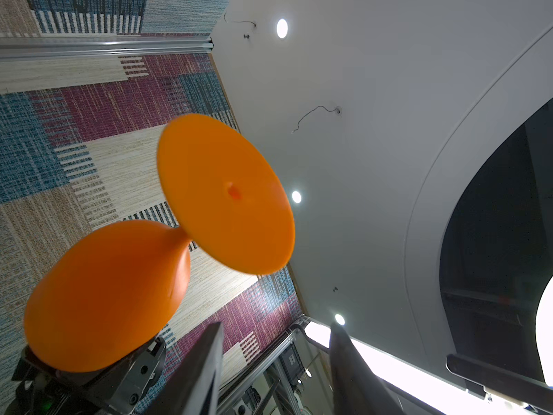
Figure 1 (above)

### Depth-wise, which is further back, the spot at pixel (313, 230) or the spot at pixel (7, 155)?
Looks like the spot at pixel (313, 230).

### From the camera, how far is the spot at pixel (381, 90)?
The spot at pixel (381, 90) sits about 4.7 ft away.

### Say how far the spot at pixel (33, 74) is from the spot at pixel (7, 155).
About 0.6 ft apart.

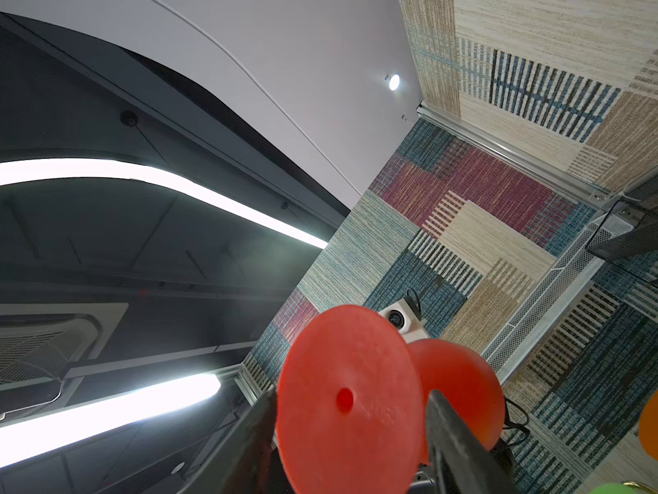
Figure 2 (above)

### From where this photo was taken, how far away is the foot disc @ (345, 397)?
0.4 ft, roughly.

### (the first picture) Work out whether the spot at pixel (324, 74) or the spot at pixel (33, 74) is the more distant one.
It would be the spot at pixel (324, 74).

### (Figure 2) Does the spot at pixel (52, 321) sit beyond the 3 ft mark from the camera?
yep

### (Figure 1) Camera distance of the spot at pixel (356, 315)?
About 8.1 ft.

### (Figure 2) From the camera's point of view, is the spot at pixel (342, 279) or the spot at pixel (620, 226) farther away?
It would be the spot at pixel (342, 279).

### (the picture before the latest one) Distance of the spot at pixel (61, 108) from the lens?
Depth: 1.8 ft.

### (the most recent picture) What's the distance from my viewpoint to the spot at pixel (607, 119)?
The camera is 1.5 ft from the spot at pixel (607, 119).

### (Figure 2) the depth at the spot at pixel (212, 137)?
Its depth is about 7.0 ft.

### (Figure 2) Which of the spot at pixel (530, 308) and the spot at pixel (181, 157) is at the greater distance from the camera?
The spot at pixel (181, 157), I'd say.

